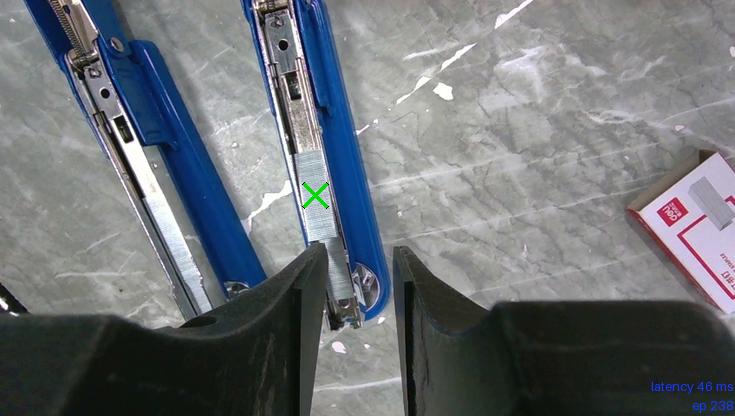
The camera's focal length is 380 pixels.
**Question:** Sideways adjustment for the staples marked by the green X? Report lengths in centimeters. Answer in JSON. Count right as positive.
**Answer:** {"right_cm": -1.8}

